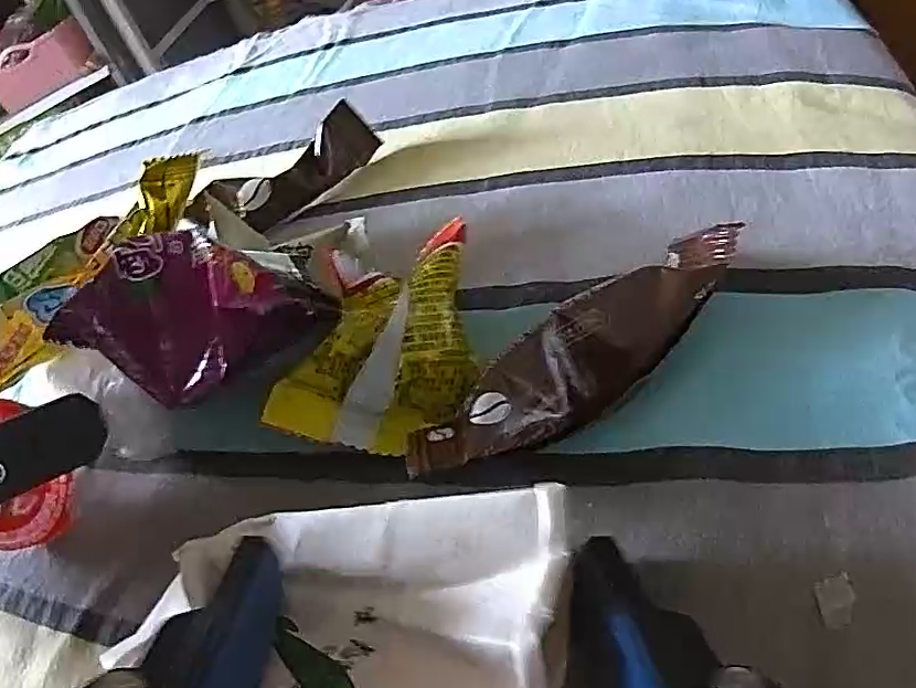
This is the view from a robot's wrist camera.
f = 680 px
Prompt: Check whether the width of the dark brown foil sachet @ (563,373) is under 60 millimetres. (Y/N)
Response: Y

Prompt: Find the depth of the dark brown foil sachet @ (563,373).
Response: 0.137 metres

